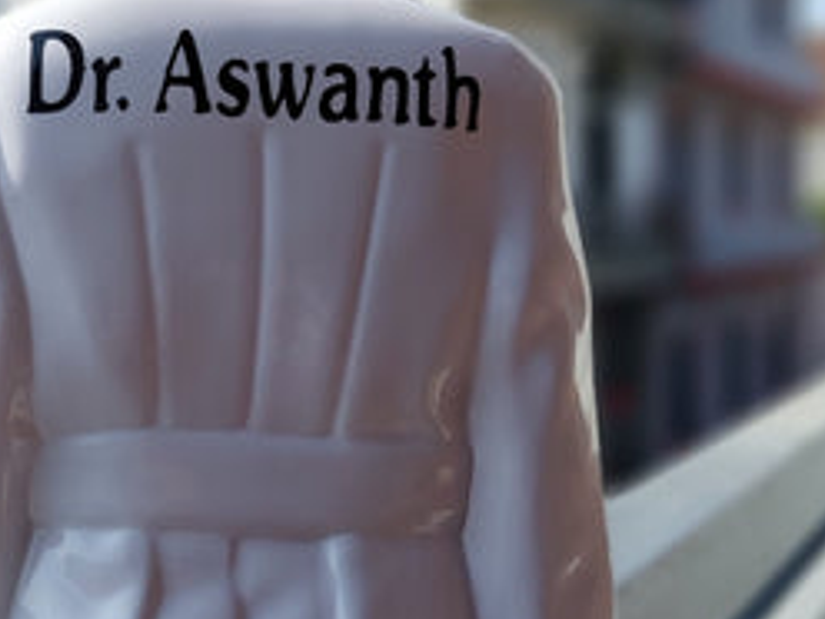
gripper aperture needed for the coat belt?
1.1 cm
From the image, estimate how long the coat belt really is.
4.8 cm
